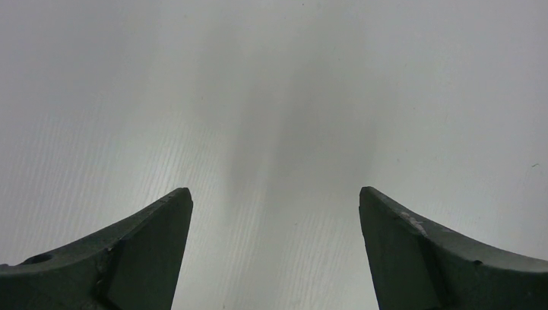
(1) how far away is the spot at pixel x=359, y=298 from the camera in this shot
I need it in inches. Digits only.
Solution: 13.4
(2) Depth to the spot at pixel x=504, y=156, please. I need it in inches. Digits only.
Solution: 14.2
(3) the spot at pixel x=517, y=178 further than 21 inches from cam
Solution: no
(4) From where this photo was taken, how far away is the spot at pixel x=352, y=34? I need it in inches. Digits only.
Solution: 13.5
(5) Could you estimate how far the spot at pixel x=186, y=10 is from the camera? I need it in inches. Digits only.
Solution: 12.8
(6) Could you estimate how far the spot at pixel x=9, y=116 is from the camera? I need it in inches. Digits only.
Solution: 12.0
(7) Find the distance between the spot at pixel x=511, y=124 and the camera. I need it in inches. Digits only.
Solution: 14.2
(8) Now find how far the spot at pixel x=9, y=116 is from the spot at pixel x=352, y=34. I need it in inches. Digits only.
Solution: 13.5
